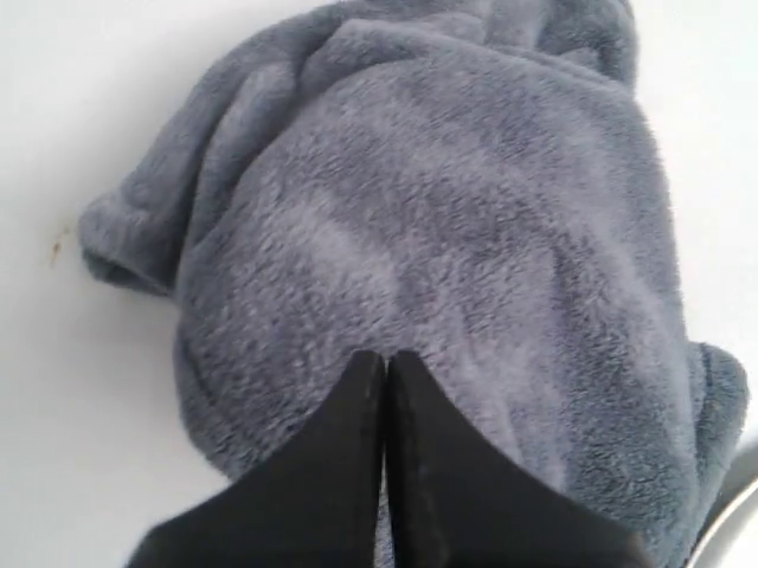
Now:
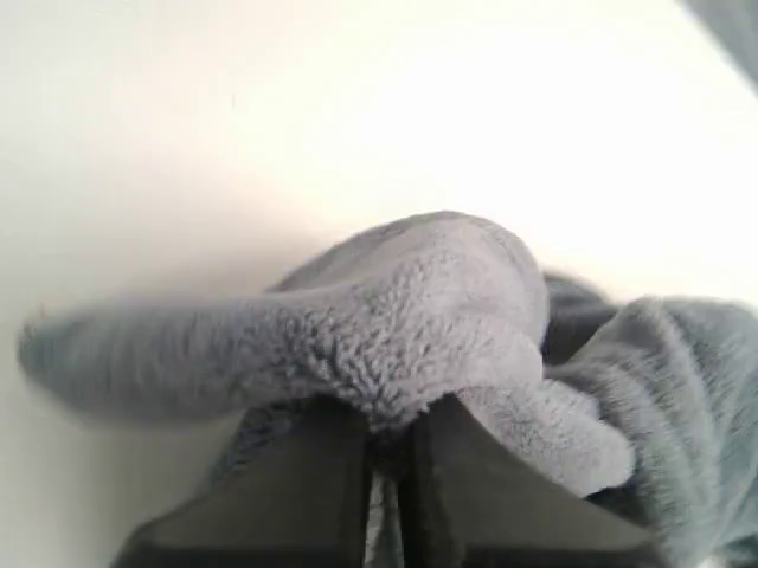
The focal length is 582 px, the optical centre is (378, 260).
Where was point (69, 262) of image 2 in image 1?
[74, 181]
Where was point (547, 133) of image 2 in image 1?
out of view
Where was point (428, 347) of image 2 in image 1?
moved
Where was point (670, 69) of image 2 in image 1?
out of view
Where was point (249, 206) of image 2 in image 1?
hidden
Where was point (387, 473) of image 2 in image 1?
on the gripper
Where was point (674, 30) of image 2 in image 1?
out of view
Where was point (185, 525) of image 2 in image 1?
on the gripper
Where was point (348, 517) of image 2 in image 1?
on the gripper
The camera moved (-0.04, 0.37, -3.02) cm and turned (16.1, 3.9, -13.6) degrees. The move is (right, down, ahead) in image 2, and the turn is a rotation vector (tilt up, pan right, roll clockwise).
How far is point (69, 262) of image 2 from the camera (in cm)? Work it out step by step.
In image 1: (74, 181)
Lens distortion: small
With the camera's turn undone = (74, 181) rotated by (-16.1, -3.9, 13.6) degrees = (36, 268)
Shift in x = 36 - 69 = -33 px
Pixels from centre = 36 - 378 = -342 px
Depth = (focal length * move right - pixels from centre * move ahead) / shift = (582 * (-0.04) - (-342) * (-3.02)) / (-33) = (-23.28 - 1032.84) / (-33) = -1056.12 / (-33) = 32.0 cm
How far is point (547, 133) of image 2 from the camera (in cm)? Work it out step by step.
In image 1: out of view, so can't triangulate
Estimated depth: about 42.6 cm
